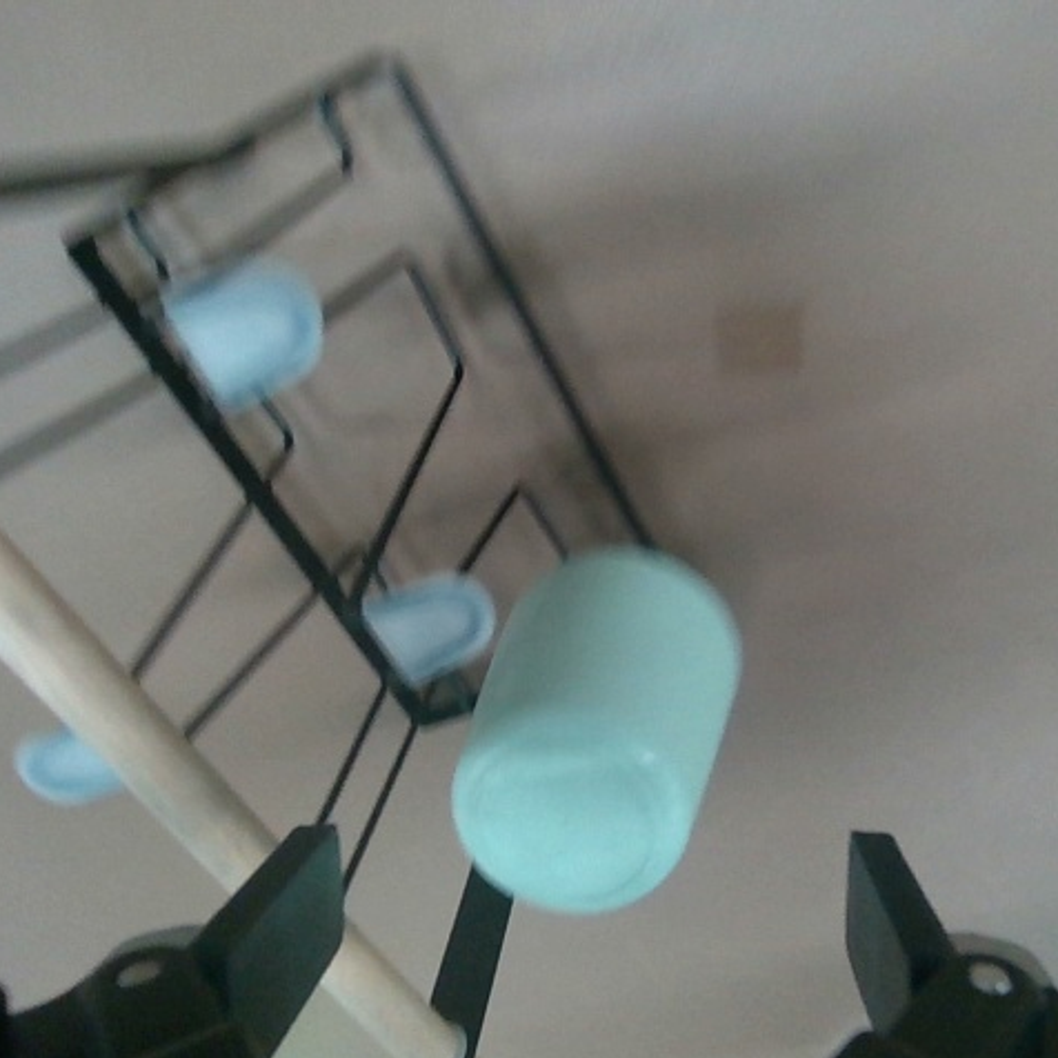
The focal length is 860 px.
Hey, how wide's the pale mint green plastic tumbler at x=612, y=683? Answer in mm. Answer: 64 mm.
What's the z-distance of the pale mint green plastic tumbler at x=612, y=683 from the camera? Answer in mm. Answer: 220 mm.
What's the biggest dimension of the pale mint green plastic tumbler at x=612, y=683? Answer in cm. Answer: 10.6 cm.
